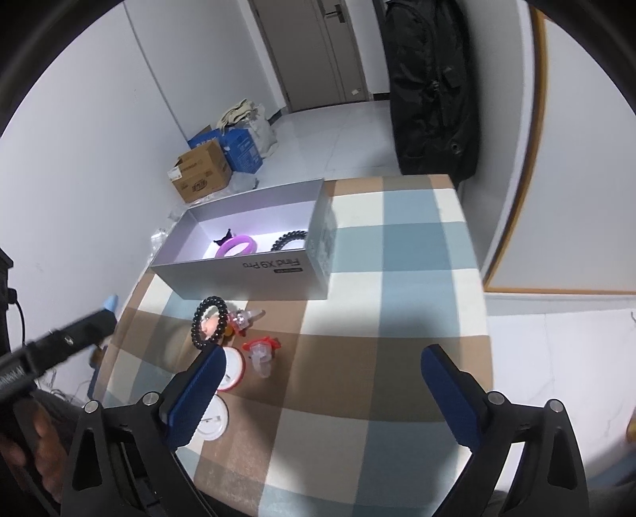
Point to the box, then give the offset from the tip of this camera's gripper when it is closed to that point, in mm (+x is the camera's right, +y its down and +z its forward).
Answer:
[247, 278], offset (-68, -34, 73)

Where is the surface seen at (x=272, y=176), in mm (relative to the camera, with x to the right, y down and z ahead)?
(-295, -563, 1286)

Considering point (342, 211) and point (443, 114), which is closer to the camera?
point (342, 211)

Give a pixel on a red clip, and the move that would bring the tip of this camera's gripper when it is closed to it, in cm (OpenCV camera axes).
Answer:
(260, 351), offset (-5.1, 2.3, 5.1)

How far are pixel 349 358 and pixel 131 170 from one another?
1.248 m

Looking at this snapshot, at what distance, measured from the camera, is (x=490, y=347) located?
146 mm

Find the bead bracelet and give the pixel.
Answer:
(209, 318)

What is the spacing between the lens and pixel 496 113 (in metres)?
0.244

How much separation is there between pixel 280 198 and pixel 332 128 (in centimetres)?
168.1

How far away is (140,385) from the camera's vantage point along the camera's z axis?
0.645 feet

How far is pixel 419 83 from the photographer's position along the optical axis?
28.8 cm

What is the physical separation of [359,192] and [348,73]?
2.307 metres

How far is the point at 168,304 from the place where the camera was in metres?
0.262

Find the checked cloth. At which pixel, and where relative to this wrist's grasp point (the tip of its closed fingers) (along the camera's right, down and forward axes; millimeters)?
(397,318), offset (56, -3, 55)

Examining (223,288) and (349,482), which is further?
(223,288)

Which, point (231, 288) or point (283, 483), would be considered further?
point (231, 288)

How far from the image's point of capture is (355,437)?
0.137m

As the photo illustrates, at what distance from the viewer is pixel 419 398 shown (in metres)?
0.143

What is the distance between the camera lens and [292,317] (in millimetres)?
211

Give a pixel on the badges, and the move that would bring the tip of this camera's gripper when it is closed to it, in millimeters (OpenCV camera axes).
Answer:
[235,372], offset (-77, 44, 57)

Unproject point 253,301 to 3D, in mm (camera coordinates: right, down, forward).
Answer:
(-71, 25, 233)

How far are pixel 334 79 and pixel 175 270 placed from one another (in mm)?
2482
